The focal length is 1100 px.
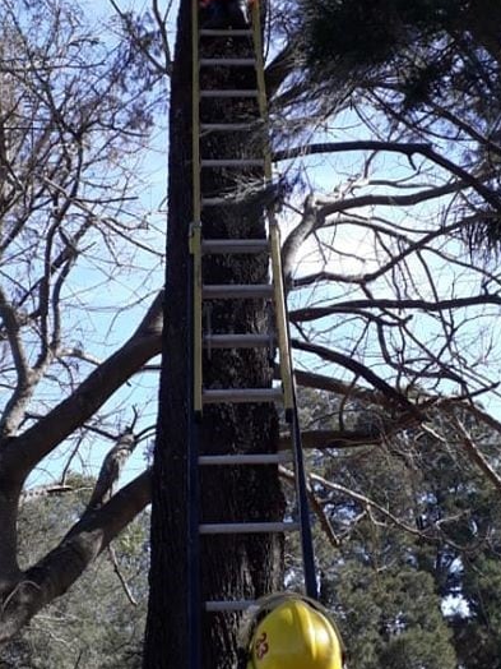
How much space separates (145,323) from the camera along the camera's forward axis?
7406mm

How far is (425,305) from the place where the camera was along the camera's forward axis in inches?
270

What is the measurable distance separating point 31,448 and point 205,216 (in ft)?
9.31

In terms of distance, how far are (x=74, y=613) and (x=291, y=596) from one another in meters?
15.0

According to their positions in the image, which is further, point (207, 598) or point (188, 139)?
point (188, 139)

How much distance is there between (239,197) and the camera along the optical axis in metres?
4.38

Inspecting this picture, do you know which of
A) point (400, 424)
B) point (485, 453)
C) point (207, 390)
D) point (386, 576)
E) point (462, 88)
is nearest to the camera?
point (462, 88)

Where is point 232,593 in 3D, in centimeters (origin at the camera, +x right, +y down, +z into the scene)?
(-7, 96, 418)

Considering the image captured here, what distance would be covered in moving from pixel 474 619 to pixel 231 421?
31674 mm

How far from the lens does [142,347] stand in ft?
23.4

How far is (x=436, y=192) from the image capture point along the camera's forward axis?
672cm

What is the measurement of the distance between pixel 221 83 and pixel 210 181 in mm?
710

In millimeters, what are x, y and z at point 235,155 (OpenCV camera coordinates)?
(-72, -839, 5129)

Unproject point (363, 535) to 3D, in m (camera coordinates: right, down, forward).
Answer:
(1.19, 2.10, 11.77)

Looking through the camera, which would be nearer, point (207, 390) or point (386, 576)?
point (207, 390)

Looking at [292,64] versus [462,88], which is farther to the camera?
[292,64]

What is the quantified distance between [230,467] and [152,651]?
0.89 metres

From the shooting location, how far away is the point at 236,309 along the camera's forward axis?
493 cm

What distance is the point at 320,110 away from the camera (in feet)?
14.0

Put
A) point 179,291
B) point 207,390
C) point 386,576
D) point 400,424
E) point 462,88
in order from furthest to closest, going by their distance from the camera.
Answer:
point 386,576 > point 400,424 > point 179,291 > point 207,390 > point 462,88

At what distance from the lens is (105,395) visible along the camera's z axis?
7.26m

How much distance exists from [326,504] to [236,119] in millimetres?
5634

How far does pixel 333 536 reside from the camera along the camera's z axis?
27.6 ft
